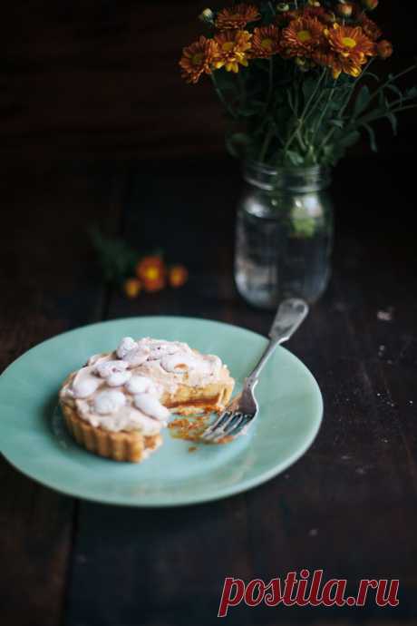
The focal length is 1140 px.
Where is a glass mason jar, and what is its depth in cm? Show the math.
Position in the image: (284, 234)
Edges: (275, 307), (289, 169)
Span in pixels = sqrt((289 - 275)^2 + (307 - 169)^2) = 139 px
Real span ≈ 11.3 cm
Depth = focal length * real span / span in pixels = 1140 * 11.3 / 139 = 92.7 cm
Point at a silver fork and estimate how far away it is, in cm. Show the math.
Position in the image: (247, 396)
Edges: (214, 443), (299, 299)
Span in pixels = sqrt((299 - 214)^2 + (443 - 299)^2) = 167 px
Real span ≈ 11.5 cm
Depth = focal length * real span / span in pixels = 1140 * 11.5 / 167 = 78.5 cm
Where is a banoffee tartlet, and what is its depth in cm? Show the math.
Position in the image: (140, 395)
Edges: (65, 422), (225, 366)
Span in pixels = sqrt((225 - 65)^2 + (422 - 366)^2) = 170 px
Real span ≈ 11.3 cm
Depth = focal length * real span / span in pixels = 1140 * 11.3 / 170 = 75.8 cm
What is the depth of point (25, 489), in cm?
75.0
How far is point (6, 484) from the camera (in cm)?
75.4
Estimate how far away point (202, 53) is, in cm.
80.9
